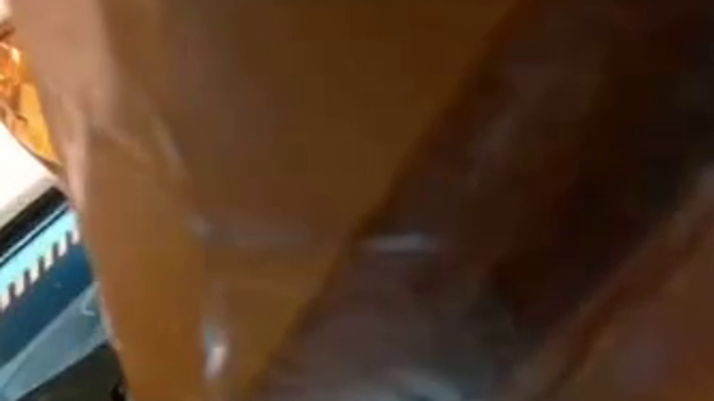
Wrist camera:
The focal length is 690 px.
what is distance of pixel (695, 329) to the camera
In cm, please. Leave out the unit.
6.2
From the viewpoint of this shot, is pixel (197, 146) under 10 cm away? Return a boolean.
true
Quick sanity check: pixel (610, 105) more than 12 cm out from the camera? Return a boolean.
false
Could you tell me how far apart pixel (171, 295) and pixel (695, 329) really are? In cm, please. Leave out the unit.
4.6
What's the camera's distance to pixel (548, 45)? In cm, please. Leave out the unit.
5.1
How far does the camera sit from pixel (111, 1)? In cm, please. Leave out the unit.
5.1
In this picture, how far from the camera is pixel (171, 295)? In cm, please. Leave out the unit.
6.2
Along the viewing direction, how far away is pixel (380, 152)? In cm, please. Leave out the unit.
5.5
